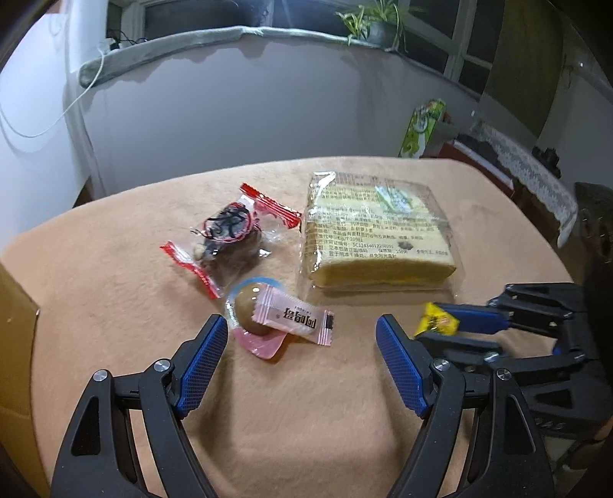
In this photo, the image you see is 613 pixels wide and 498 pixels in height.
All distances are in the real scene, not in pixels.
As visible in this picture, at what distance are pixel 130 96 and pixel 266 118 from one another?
15.14 inches

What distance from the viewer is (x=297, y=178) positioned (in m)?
0.233

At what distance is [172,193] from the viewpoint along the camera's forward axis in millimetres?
198

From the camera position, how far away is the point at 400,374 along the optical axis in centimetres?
8.0

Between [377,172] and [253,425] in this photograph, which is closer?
[253,425]

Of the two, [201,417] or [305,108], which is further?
[305,108]

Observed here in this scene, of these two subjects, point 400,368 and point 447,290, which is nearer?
point 400,368

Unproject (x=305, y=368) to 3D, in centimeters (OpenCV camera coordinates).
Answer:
(0.2, 6.1, 11.7)

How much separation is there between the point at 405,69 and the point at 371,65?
0.496 ft

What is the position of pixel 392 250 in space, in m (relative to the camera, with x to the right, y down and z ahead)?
(0.055, -0.003, 0.136)

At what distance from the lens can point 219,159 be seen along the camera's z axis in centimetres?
60.8

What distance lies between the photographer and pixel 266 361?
117 mm

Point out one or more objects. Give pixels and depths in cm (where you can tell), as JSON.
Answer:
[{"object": "large clear-wrapped cake block", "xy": [377, 238]}, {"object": "clear cup", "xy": [249, 310]}, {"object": "dark snack", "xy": [226, 239], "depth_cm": 13.7}, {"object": "pink wrapped candy", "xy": [297, 318], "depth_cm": 12.4}]

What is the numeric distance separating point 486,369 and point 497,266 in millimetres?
163

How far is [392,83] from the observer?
23.65 inches

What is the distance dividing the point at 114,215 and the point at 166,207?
0.059 m

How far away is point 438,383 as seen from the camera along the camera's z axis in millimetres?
64

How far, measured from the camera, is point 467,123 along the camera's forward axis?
32.57 inches
